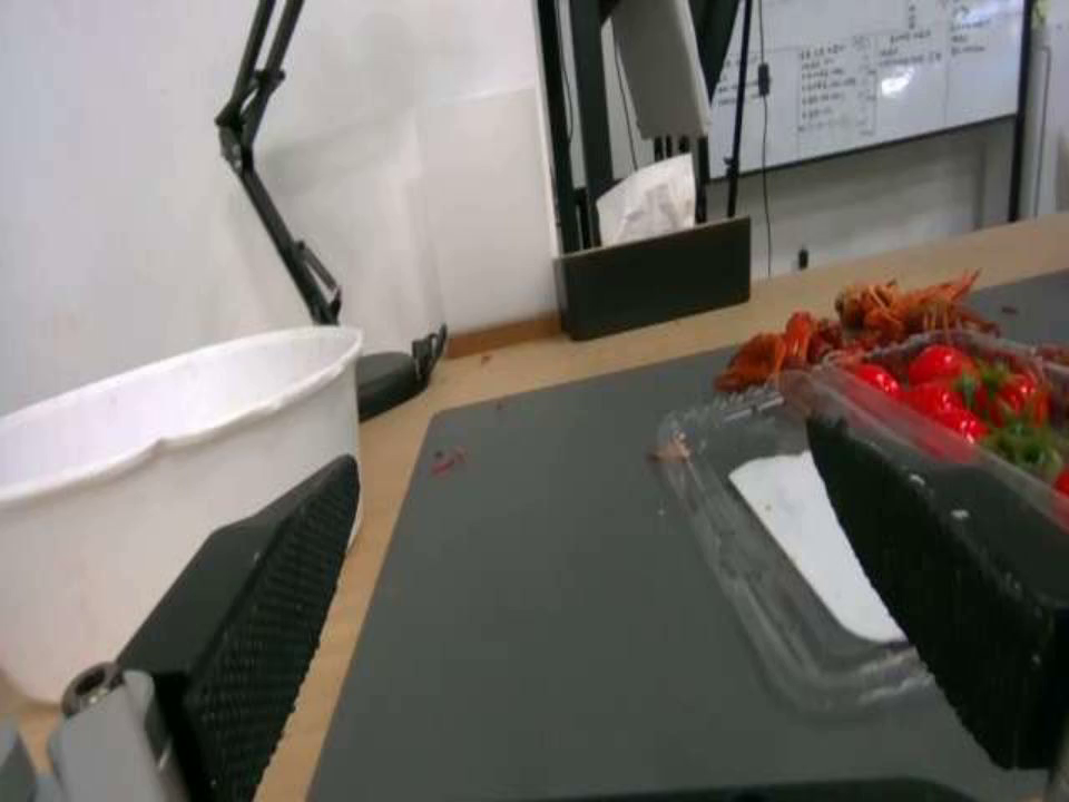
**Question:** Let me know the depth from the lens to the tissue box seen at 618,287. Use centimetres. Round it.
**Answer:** Estimated at 65 centimetres.

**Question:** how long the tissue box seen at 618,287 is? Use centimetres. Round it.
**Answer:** 24 centimetres, roughly.

